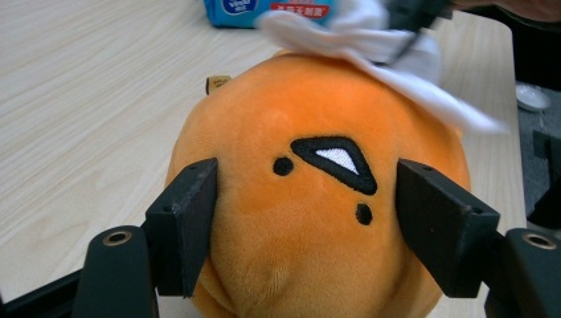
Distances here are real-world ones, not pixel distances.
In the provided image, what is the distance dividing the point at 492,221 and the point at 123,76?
0.898ft

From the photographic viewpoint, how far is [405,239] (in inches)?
3.32

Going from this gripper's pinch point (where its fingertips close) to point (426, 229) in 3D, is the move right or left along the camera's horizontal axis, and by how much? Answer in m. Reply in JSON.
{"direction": "right", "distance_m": 0.029}

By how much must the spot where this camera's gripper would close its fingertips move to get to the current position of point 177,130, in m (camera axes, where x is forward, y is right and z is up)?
(0.098, -0.085, 0.029)

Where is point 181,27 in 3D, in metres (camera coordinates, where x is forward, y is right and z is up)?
(0.307, -0.106, 0.142)

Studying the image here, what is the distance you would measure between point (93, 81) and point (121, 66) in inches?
1.09

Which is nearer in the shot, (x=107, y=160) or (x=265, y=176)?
(x=265, y=176)

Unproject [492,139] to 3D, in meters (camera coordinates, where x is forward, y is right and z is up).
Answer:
(0.231, 0.172, 0.016)

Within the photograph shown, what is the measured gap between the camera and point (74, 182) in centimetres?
17.9

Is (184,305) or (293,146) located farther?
(184,305)

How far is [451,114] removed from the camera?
3.97 inches

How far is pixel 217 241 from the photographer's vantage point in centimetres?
8.2

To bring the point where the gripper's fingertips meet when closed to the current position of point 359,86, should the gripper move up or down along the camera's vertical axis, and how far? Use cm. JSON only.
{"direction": "up", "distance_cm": 3.0}

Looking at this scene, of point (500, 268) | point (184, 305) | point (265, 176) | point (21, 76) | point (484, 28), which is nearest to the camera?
point (500, 268)

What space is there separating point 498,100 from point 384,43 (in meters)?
0.236

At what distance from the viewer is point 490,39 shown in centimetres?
34.1

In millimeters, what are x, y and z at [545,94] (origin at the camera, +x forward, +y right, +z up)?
(1307, 1216, 295)

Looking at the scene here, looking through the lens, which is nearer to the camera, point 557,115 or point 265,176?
point 265,176

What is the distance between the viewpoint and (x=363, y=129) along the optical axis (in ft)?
0.280

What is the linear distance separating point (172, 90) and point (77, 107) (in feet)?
0.235

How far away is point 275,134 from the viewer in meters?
0.084

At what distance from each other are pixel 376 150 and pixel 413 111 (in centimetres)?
2.1

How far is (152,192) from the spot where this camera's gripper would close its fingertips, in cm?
11.0

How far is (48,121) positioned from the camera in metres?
0.209

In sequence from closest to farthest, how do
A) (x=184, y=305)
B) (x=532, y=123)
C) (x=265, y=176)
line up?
(x=265, y=176) → (x=184, y=305) → (x=532, y=123)

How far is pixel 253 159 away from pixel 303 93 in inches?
1.00

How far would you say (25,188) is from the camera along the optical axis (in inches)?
6.82
